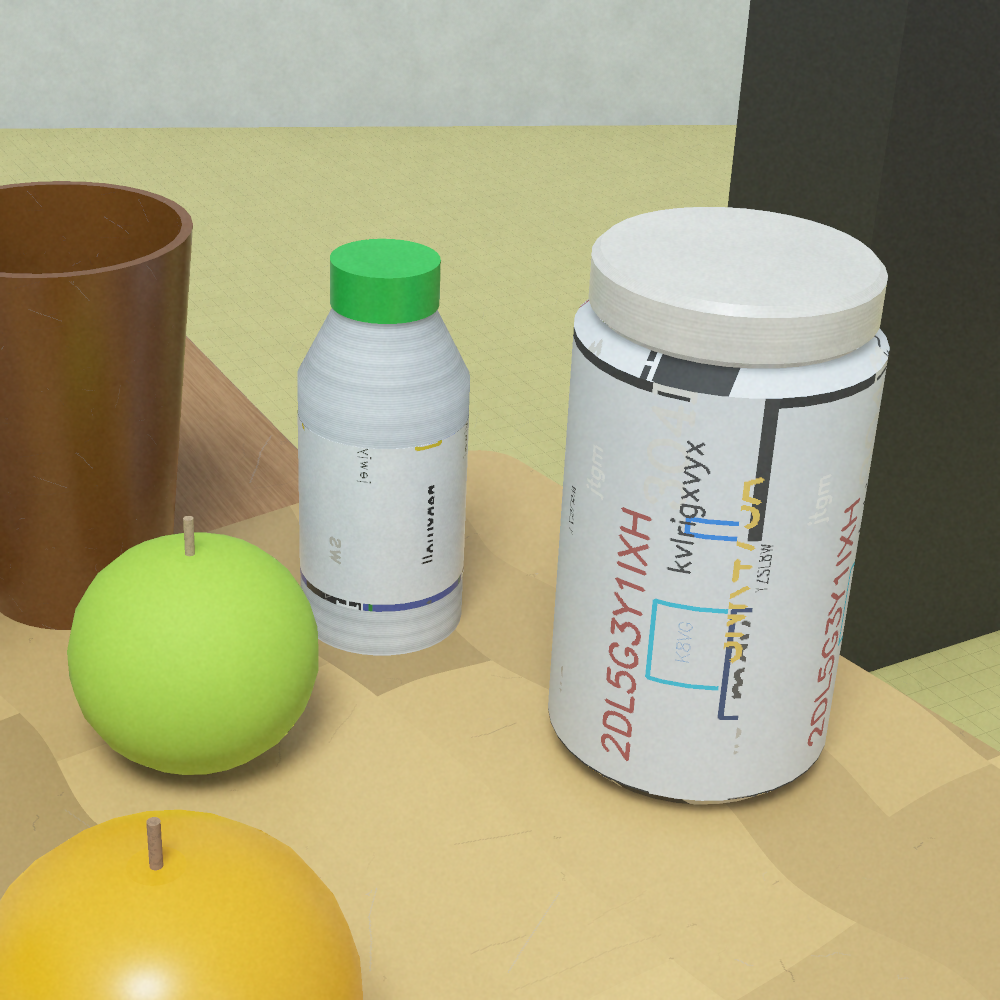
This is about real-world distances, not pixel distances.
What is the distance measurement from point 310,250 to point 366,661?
7.300ft

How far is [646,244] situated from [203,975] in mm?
201

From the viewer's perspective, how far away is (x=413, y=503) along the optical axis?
478 mm

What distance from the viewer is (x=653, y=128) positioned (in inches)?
130.77

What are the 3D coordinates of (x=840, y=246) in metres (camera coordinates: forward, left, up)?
(0.415, -0.082, 0.061)

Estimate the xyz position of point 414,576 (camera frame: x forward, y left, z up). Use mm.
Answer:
(490, 24, -22)

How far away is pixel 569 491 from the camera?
0.43m

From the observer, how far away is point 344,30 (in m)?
3.16

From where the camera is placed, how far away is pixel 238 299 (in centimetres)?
248.0

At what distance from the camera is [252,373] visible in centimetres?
226.0

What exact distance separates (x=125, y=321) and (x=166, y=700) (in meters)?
0.11

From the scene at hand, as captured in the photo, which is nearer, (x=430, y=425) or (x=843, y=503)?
(x=843, y=503)

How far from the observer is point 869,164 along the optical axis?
1.43 meters

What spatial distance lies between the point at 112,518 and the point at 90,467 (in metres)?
0.02

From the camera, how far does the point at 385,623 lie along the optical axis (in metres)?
0.49

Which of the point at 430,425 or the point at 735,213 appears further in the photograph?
the point at 430,425

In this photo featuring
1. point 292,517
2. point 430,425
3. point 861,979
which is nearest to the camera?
point 861,979

